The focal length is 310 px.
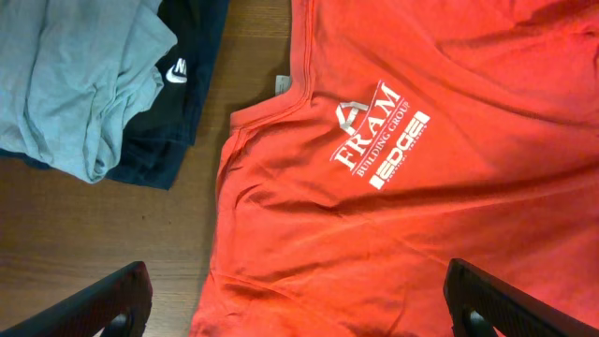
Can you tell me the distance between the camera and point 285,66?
32.7 cm

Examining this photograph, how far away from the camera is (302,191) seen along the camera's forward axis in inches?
12.97

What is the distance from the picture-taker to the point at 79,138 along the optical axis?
25.6 cm

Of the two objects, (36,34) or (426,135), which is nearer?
(36,34)

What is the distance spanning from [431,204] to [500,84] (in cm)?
15.1

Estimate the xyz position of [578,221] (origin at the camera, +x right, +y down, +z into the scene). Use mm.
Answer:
(310, 58, 334)

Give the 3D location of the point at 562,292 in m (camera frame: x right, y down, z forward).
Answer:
(0.295, 0.139, 0.337)

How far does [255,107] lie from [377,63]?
0.140 m

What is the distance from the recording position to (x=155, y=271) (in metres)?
0.333

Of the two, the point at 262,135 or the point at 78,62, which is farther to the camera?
the point at 262,135

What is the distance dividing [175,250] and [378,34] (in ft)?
1.057

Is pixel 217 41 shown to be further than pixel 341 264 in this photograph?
No

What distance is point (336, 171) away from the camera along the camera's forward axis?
0.330m

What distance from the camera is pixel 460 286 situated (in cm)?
8.7

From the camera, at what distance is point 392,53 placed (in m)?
0.326

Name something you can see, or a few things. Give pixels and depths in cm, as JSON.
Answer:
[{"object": "dark garment", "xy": [178, 94], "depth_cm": 28.7}, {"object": "grey garment", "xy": [76, 84], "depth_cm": 25.2}]

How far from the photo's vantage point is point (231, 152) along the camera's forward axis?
1.060 ft

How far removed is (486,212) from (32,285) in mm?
507
